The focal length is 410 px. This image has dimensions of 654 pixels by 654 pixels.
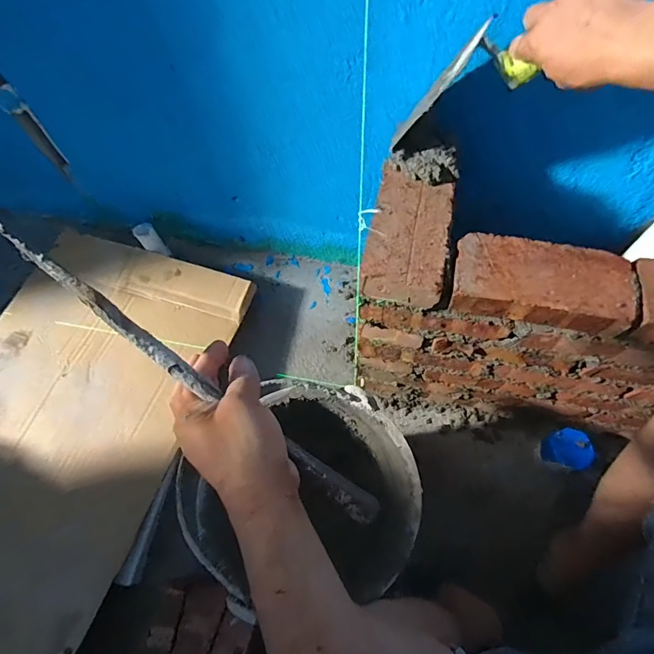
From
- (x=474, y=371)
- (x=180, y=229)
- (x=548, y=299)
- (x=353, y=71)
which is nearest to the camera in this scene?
(x=548, y=299)

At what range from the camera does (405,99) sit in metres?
0.635

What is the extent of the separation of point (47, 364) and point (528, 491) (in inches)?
40.20

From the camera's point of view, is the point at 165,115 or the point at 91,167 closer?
the point at 165,115

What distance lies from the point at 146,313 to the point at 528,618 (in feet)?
3.129

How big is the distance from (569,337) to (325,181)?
1.682 feet

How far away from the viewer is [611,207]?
2.353ft

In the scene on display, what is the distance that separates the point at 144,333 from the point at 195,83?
0.604 metres

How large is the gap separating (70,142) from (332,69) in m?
0.609

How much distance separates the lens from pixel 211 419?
27.3 cm

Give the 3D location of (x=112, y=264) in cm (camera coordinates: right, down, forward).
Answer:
(-50.2, -14.1, 99.0)

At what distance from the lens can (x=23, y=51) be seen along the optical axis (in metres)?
0.753

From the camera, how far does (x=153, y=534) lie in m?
0.735

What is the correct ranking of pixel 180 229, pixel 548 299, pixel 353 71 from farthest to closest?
pixel 180 229, pixel 353 71, pixel 548 299

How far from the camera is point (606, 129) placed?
0.633 m

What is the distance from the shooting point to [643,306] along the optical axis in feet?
1.614

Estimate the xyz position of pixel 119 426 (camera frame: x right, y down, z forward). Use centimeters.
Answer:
(-42.1, 20.7, 82.8)

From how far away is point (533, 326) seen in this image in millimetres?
545

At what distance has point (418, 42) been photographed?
0.570 meters

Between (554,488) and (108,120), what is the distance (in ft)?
3.708

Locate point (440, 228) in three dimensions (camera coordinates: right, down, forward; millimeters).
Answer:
(154, -130, 559)

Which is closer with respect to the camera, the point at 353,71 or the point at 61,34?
the point at 353,71

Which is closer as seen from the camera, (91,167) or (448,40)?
(448,40)
